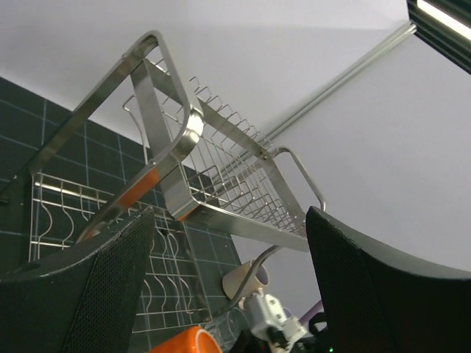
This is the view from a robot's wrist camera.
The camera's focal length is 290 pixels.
[request] Would a move to the left bring the gripper in line with the orange cup? Answer yes or no.
[reply] Yes
[request] The orange cup is how far from the camera? Roughly is fine.
[reply] 32 cm from the camera.
